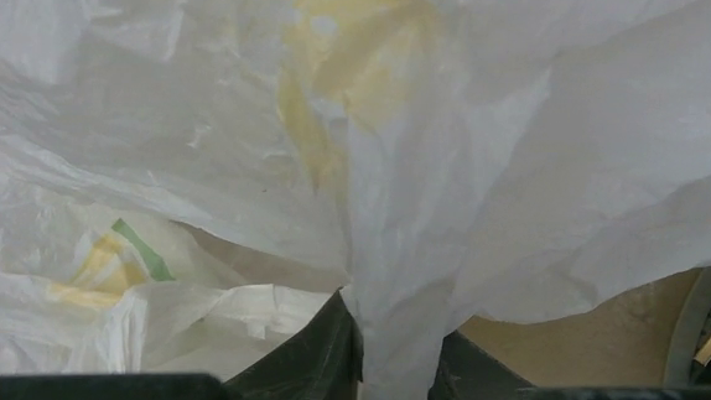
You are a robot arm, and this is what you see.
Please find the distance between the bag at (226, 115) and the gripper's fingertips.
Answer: About 7.1 cm
